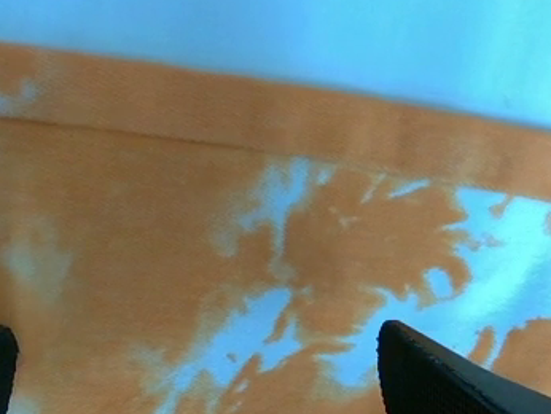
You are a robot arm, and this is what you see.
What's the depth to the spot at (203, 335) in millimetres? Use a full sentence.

The spot at (203, 335) has a depth from the camera of 159 millimetres.

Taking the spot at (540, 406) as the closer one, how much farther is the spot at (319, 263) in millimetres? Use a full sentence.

The spot at (319, 263) is farther from the camera than the spot at (540, 406) by 71 millimetres.

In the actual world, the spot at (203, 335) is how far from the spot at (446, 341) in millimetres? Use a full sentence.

The distance from the spot at (203, 335) to the spot at (446, 341) is 72 millimetres.

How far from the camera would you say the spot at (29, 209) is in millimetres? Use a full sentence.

From the lens, the spot at (29, 209) is about 140 millimetres away.

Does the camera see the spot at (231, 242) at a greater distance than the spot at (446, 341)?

no

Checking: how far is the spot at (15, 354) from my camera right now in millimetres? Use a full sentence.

The spot at (15, 354) lies at roughly 139 millimetres from the camera.

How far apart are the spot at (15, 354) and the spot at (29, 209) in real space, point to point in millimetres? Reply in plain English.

Straight-line distance, the spot at (15, 354) to the spot at (29, 209): 34 millimetres.

